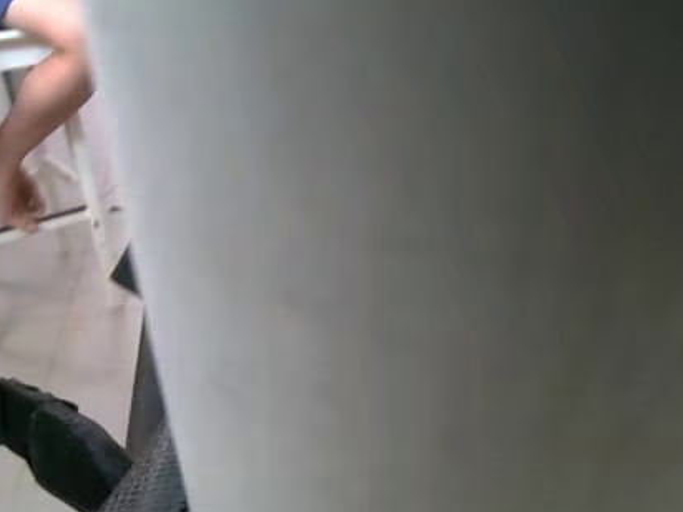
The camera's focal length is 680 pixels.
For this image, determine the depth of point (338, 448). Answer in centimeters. 5.3 centimeters
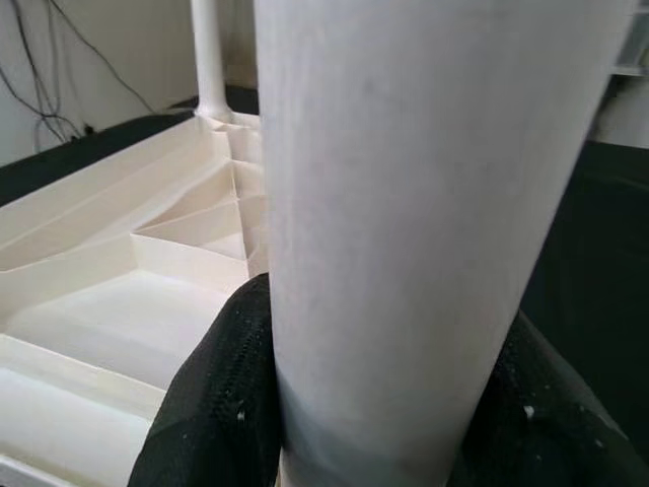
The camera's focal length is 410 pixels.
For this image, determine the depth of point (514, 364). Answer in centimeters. 6.2 centimeters
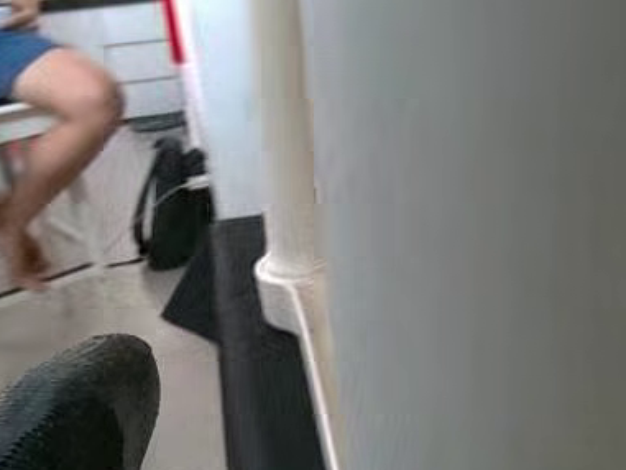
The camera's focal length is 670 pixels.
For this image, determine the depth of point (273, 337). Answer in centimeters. 40.9 centimeters
